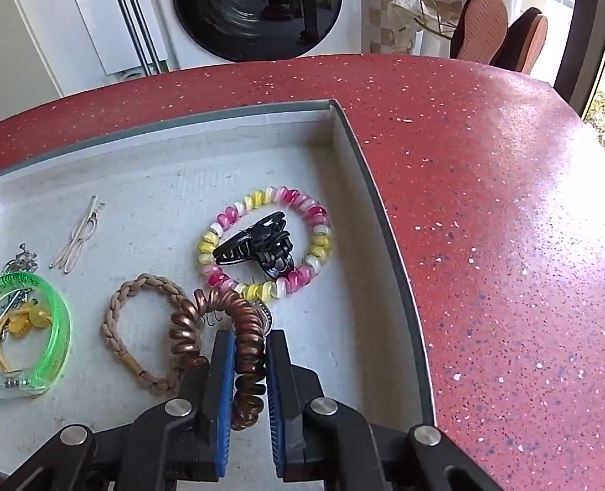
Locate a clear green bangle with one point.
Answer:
(60, 321)

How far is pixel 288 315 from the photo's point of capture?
154 mm

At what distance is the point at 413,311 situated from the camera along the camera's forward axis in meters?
0.12

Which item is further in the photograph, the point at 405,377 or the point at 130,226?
the point at 130,226

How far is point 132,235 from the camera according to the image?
18.3 cm

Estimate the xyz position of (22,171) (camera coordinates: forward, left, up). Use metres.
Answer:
(0.194, 0.213, 0.062)

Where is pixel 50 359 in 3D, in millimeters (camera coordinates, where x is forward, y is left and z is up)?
(128, 123, -57)

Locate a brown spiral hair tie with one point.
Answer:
[189, 328]

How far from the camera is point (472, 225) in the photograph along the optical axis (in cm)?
18.9

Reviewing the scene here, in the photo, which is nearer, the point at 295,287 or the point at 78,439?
the point at 78,439

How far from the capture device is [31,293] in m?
0.15

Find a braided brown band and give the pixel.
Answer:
[127, 321]

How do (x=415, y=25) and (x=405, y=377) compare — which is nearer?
(x=405, y=377)

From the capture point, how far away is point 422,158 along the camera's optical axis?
22.3cm

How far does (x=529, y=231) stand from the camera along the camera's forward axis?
0.19 metres

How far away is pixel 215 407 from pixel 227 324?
79mm

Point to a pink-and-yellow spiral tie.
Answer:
[256,199]

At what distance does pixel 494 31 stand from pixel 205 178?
0.69 meters

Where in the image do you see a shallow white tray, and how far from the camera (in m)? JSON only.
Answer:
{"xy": [155, 177], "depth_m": 0.211}

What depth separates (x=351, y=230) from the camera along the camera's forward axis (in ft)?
0.58

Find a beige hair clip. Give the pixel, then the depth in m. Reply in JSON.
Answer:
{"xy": [78, 239], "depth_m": 0.181}

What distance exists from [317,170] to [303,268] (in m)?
0.08

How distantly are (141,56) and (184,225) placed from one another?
82.7 cm
